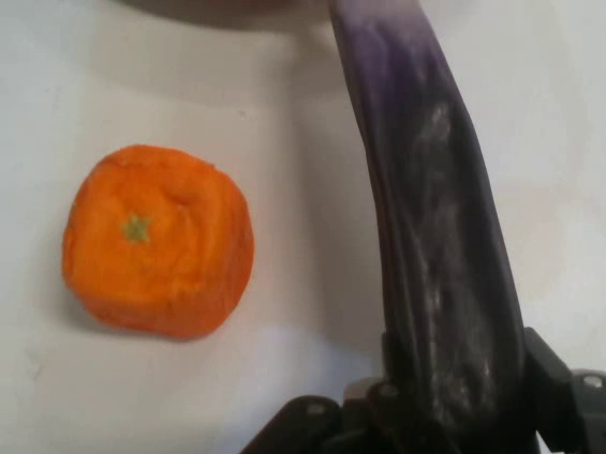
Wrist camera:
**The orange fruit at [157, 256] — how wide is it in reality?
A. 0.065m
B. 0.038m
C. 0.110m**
A. 0.065m

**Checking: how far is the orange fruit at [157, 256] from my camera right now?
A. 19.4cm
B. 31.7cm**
A. 19.4cm

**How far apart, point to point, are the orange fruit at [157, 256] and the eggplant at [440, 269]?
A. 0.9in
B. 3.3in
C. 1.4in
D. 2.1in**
B. 3.3in

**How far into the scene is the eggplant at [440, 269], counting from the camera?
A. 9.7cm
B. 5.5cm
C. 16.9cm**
C. 16.9cm

